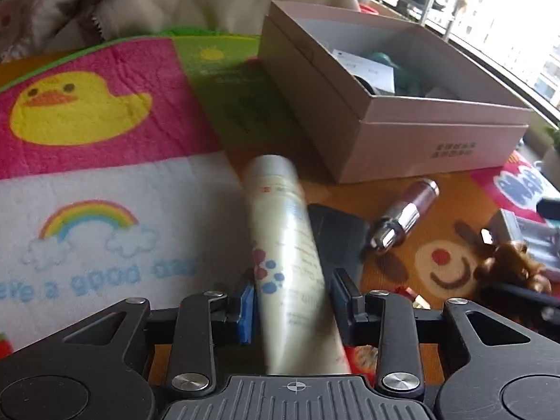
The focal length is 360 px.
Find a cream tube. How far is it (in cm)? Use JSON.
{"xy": [300, 334], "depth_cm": 11.1}
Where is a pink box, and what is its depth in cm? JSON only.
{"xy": [364, 135], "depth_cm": 21.3}
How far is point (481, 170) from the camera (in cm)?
29.9
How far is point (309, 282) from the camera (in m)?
0.126
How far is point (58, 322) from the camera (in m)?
0.125
